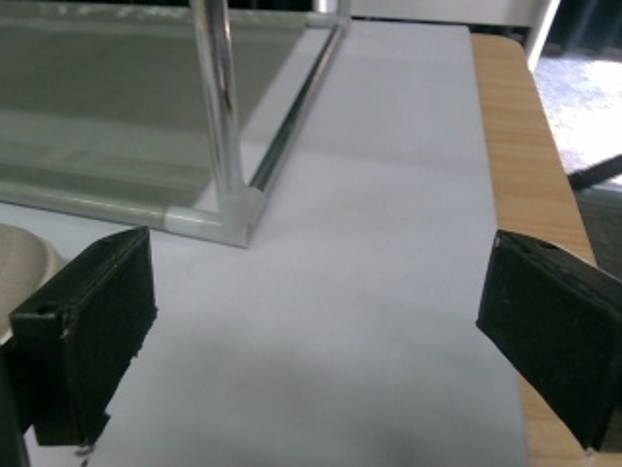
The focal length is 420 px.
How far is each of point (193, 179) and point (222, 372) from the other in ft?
0.340

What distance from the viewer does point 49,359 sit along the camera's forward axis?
0.195 ft

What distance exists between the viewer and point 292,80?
11.27 inches

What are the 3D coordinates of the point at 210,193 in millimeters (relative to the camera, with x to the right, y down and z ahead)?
(-47, -19, 195)

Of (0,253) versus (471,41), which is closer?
(0,253)

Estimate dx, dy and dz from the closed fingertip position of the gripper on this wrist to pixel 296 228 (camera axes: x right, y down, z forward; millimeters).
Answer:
(-6, -8, 68)

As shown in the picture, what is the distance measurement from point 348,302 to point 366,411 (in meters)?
0.040

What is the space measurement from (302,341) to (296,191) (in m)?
0.081

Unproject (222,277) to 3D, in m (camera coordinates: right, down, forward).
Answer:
(-0.034, 0.017, 0.160)

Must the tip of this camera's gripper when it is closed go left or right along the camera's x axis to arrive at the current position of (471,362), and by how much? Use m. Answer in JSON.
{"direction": "right", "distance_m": 0.051}

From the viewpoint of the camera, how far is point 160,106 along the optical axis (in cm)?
25.6

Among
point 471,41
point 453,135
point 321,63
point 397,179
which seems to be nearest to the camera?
point 397,179

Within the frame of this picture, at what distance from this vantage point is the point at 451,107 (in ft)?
0.861

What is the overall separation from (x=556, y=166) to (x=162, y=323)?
222 mm

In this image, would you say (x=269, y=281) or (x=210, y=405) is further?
(x=269, y=281)

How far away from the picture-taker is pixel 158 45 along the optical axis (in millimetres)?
332

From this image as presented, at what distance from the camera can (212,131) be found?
0.138 meters

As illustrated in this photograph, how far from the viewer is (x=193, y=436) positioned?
0.117 meters

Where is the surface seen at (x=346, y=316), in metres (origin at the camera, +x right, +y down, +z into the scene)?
(0.012, 0.029, 0.149)

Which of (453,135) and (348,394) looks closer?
(348,394)

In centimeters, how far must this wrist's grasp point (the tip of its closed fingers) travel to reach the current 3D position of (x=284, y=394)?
4.5

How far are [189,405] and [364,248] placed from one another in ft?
0.292

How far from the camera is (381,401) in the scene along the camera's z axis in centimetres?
12.7

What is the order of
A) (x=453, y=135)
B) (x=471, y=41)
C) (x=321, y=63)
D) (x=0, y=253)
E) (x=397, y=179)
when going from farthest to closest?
1. (x=471, y=41)
2. (x=321, y=63)
3. (x=453, y=135)
4. (x=397, y=179)
5. (x=0, y=253)

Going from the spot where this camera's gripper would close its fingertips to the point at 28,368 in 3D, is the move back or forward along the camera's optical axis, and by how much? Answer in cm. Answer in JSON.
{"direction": "back", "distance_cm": 5.3}

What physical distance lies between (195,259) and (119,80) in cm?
18.7

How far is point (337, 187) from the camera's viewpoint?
0.202 meters
